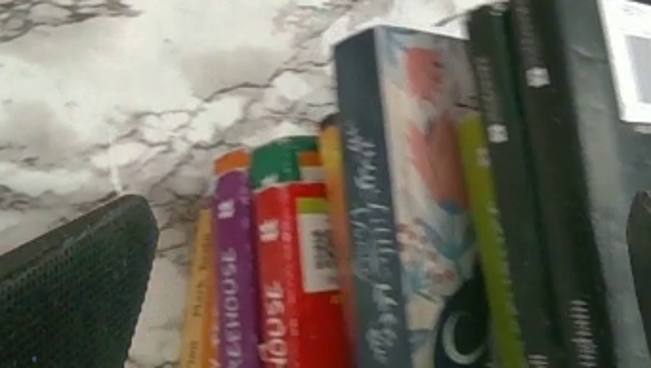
<question>Looking at this photo, what's the depth of the spot at column 386, row 300 in centimeters? Tell me briefly.</question>
<answer>Close to 21cm.</answer>
<question>Taking 10cm as the threshold, is the spot at column 308, row 300 beyond it from the camera? Write 1 for yes and 0 for no.</question>
<answer>1</answer>
<question>How far away does the spot at column 564, row 246 sit from the point where this was shot in centimeters? Tell me briefly.</question>
<answer>It's roughly 18cm from the lens.</answer>
<question>How distant is the spot at column 308, row 300 from the spot at column 386, row 300 in centimeters? Tell me briefly.</question>
<answer>Best guess: 4cm.</answer>
